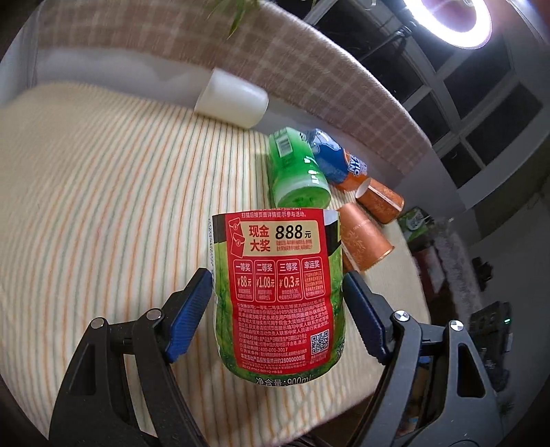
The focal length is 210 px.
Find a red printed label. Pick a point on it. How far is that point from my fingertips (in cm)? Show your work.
Where the fingertips would meet: at (275, 273), depth ≈ 13.1 cm
Red printed label: at (277, 261), depth ≈ 8.7 cm
Forward = object depth - fingertip depth = 8.7 - 13.1 = -4.4 cm
Right of the fingertips ≈ 0.1 cm
Down from the fingertips ≈ -1.7 cm
Straight-line distance = √(forward² + right² + down²) = √((-4.4)² + 0.1² + (-1.7)²) = 4.7 cm
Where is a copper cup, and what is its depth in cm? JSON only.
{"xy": [384, 204], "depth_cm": 36.7}
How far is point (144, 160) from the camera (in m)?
0.19
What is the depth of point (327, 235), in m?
0.10
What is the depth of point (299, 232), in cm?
9.0
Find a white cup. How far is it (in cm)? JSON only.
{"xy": [228, 98], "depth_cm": 24.8}
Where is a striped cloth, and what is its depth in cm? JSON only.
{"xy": [113, 185], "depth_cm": 15.5}
